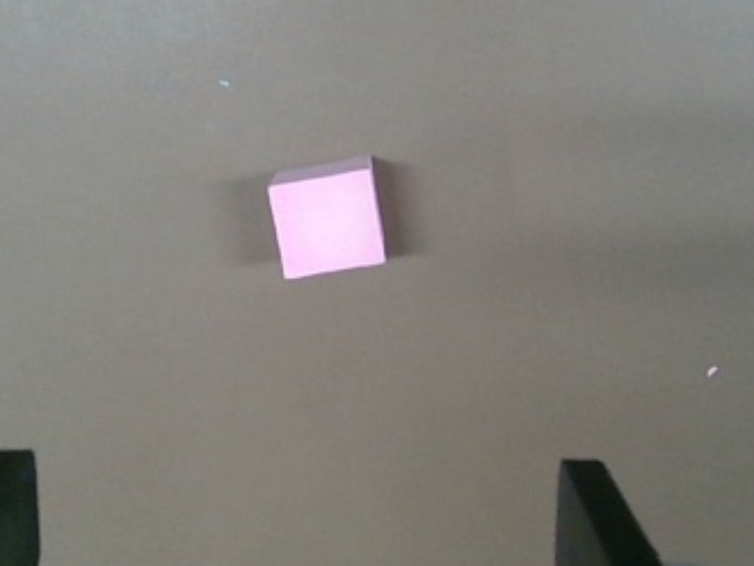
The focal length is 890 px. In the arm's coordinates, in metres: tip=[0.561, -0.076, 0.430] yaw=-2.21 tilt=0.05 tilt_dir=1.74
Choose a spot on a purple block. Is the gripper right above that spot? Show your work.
Purple block: at (325, 206)
Going straight down, the gripper lands at: (360, 193)
Offset right in the picture: about -0.020 m
Offset up in the picture: about -0.008 m
Picture right, in the arm's axes = (cos(yaw), sin(yaw)) = (cos(-2.21), sin(-2.21)) = (-0.597, -0.803)
Picture up, in the arm's axes = (-sin(yaw), cos(yaw)) = (0.803, -0.597)
Move = offset right * picture right + offset up * picture up = -0.020 * (-0.597, -0.803) + (-0.008) * (0.803, -0.597) = (0.006, 0.021) m
New position = tip + move = (0.561, -0.076) + (0.006, 0.021) = (0.567, -0.055) m
Distance to move = sqrt(0.006^2 + 0.021^2) = 0.022 m
Lined up (within 0.02 m)? 0.022 >= 0.02, so no
